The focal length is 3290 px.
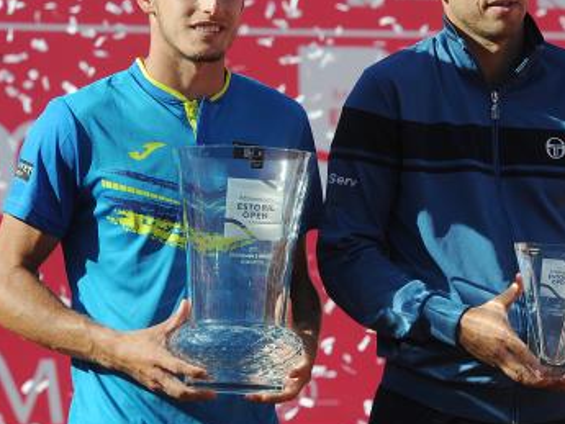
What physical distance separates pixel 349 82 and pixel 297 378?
7.03 m

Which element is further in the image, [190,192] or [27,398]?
[27,398]

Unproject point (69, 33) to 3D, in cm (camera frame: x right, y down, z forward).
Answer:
(-79, -67, 1226)

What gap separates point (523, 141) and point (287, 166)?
0.65m

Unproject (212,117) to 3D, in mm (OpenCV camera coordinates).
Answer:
(-128, -173, 5972)

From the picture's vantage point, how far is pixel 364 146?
19.7 ft

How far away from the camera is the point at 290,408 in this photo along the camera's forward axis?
12145mm

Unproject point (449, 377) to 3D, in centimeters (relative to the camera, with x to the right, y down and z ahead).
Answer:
(30, 30, 589)

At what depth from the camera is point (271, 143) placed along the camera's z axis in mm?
6009

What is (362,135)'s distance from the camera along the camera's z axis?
602 cm

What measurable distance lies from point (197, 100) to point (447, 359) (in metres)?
0.66

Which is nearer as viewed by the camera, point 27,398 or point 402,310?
point 402,310

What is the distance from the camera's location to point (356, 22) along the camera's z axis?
12.5 metres

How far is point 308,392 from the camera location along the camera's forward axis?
12174 mm

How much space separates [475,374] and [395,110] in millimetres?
530

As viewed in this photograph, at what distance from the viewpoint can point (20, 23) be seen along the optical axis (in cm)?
1220

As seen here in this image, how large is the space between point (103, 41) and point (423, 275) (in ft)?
21.0

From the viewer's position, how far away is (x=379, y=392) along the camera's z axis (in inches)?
242

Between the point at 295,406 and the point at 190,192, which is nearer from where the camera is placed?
the point at 190,192

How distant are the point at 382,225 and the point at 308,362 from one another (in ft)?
1.92

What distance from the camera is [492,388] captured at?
19.3 feet
